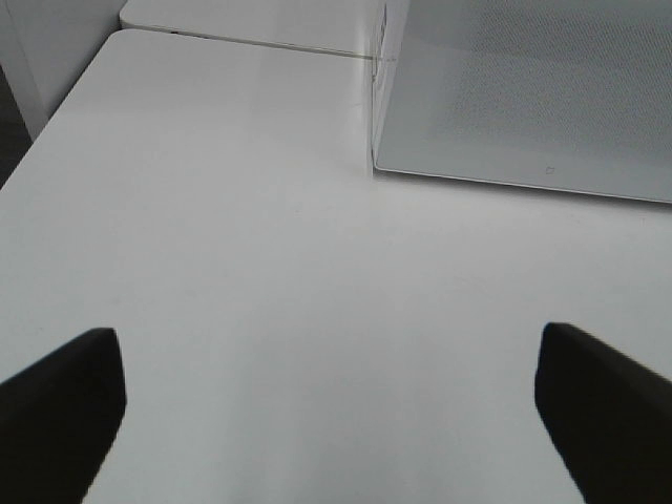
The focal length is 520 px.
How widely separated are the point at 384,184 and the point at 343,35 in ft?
0.961

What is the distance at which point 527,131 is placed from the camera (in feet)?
1.518

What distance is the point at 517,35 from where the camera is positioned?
39.9cm

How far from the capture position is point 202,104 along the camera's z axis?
587 mm

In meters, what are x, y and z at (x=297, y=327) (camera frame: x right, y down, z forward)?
(-0.028, 0.077, 0.406)

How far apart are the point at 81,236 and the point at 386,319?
270 mm

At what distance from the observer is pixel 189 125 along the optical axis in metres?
0.560

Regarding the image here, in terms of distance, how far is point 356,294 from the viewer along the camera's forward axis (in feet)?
1.412

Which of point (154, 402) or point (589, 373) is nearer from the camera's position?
point (589, 373)

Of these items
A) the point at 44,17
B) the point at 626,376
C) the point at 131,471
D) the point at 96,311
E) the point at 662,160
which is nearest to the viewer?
the point at 626,376

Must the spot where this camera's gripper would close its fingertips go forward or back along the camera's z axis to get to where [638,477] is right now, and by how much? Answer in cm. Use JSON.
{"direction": "back", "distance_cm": 3.4}

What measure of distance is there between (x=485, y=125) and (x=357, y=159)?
0.451 feet

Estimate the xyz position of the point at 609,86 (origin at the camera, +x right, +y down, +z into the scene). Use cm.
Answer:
(22.3, -11.6, 42.5)

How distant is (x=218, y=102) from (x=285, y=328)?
30.4 centimetres

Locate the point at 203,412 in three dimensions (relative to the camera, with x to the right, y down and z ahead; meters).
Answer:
(-0.089, 0.125, 0.356)

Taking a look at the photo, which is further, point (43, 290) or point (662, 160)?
point (662, 160)

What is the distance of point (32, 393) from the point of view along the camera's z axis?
0.287ft

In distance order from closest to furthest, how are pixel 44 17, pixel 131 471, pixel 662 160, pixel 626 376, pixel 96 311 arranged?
pixel 626 376
pixel 131 471
pixel 96 311
pixel 662 160
pixel 44 17

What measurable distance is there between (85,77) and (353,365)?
0.465 metres

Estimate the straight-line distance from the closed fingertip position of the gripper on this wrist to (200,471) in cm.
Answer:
25.6

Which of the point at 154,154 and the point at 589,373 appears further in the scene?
the point at 154,154

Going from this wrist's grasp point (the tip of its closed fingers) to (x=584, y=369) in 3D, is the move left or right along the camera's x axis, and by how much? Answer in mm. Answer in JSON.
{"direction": "right", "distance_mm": 49}

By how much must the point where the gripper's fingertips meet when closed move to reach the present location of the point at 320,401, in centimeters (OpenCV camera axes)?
(-0.9, 9.0, 24.6)

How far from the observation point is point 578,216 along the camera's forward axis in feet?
1.647

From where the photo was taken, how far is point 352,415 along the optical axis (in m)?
0.362

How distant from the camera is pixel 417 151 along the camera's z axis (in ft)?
1.609

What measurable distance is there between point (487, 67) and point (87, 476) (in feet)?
1.321
